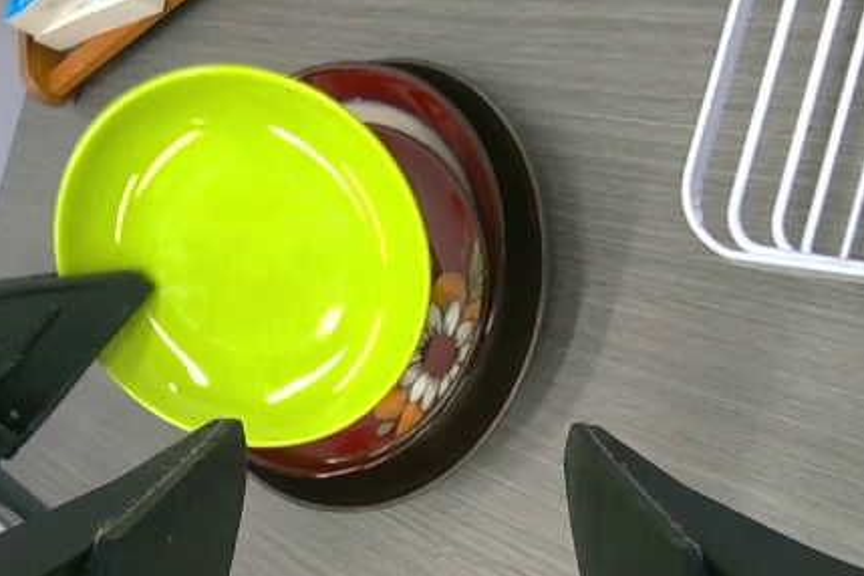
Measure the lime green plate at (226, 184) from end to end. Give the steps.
Real size ~ 14.7 cm
Edges: (162, 77), (331, 432)
Apparent size = sqrt((331 - 162)**2 + (432 - 77)**2) = 393 px
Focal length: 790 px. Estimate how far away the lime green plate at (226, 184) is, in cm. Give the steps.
Distance from the camera = focal length * real size / apparent size = 790 * 14.7 / 393 = 29.5 cm
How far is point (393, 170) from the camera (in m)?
0.29
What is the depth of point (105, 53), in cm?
54.6
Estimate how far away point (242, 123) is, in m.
0.30
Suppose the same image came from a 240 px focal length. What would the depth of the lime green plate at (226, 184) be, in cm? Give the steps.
Distance from the camera = focal length * real size / apparent size = 240 * 14.7 / 393 = 9.0 cm
